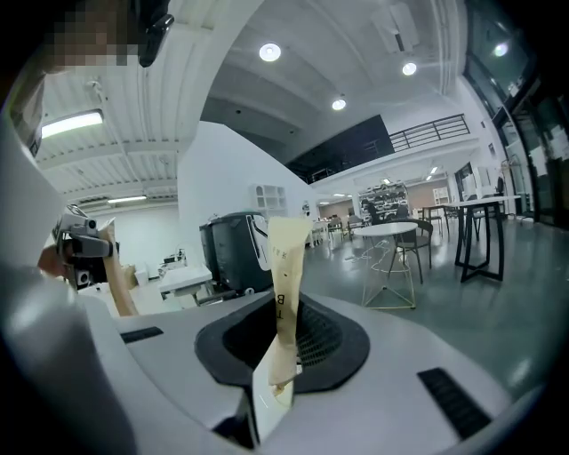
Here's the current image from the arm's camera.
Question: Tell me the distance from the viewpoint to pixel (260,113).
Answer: It's about 16.3 ft away.

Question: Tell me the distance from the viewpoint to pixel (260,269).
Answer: It's about 5.6 ft away.

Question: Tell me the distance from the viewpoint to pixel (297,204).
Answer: It's about 14.0 ft away.

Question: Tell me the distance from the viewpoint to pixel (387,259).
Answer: It's about 6.2 ft away.

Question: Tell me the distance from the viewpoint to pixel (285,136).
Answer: It's about 22.9 ft away.

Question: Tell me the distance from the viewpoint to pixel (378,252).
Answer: It's about 7.6 ft away.

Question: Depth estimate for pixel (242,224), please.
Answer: Looks like 5.3 ft.

